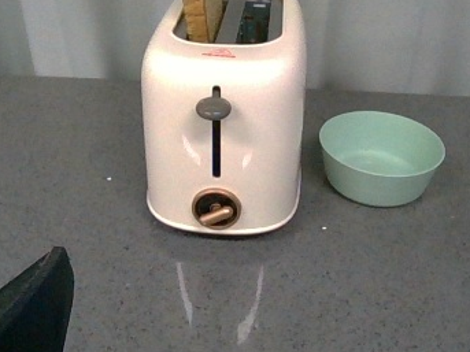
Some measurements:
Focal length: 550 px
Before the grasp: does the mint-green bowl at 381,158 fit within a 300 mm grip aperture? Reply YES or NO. YES.
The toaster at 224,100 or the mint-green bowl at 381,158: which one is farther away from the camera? The mint-green bowl is further.
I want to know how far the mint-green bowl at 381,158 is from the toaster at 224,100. They're about 10.3 in apart.
